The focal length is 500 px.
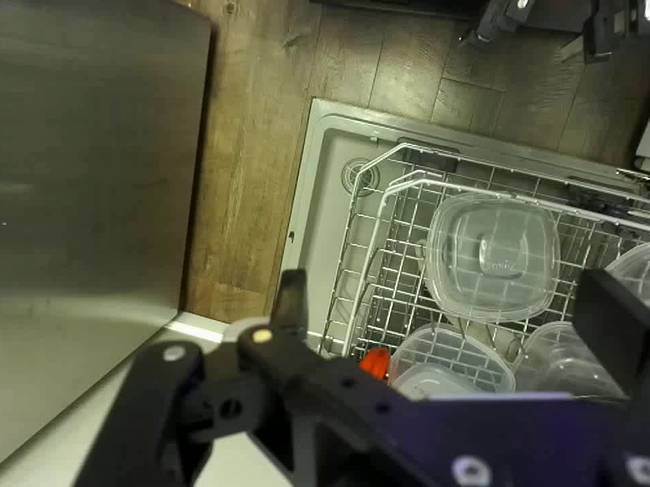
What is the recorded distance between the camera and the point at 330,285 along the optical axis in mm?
1141

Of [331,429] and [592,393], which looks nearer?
[331,429]

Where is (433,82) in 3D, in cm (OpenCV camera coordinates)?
(26.1, -38.7, 117.7)

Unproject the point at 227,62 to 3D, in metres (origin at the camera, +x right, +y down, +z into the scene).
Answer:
(-0.240, -0.448, 1.244)

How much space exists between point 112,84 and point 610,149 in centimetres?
106.1

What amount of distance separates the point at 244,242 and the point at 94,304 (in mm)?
474

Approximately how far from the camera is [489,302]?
2.152 ft

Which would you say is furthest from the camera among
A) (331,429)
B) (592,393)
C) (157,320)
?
(157,320)

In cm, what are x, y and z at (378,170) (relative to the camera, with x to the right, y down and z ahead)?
(11.2, -15.2, 102.2)

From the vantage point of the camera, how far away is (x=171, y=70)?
1037 mm

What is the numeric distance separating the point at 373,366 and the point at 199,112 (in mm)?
820

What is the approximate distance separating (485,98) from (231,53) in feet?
2.062

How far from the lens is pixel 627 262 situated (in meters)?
0.539

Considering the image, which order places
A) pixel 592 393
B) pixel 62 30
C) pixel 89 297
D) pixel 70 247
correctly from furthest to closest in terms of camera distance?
pixel 89 297 → pixel 70 247 → pixel 62 30 → pixel 592 393

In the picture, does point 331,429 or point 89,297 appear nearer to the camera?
point 331,429

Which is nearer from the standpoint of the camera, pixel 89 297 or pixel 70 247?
pixel 70 247

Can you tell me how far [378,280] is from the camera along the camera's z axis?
76.2 centimetres

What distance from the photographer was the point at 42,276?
0.778 m

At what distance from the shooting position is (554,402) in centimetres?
9.4

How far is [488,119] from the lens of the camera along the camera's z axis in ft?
3.858

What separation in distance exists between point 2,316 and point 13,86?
1.025ft

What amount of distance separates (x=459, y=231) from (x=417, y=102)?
0.648 metres

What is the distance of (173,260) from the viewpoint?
127.5cm
